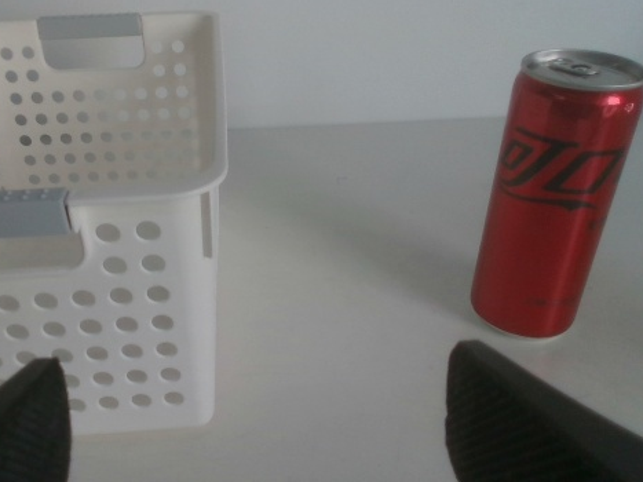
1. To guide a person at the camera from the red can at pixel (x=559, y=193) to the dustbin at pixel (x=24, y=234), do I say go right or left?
Left
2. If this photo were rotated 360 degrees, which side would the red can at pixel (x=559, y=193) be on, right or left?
Right
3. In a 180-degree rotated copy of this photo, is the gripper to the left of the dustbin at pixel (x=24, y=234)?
Yes
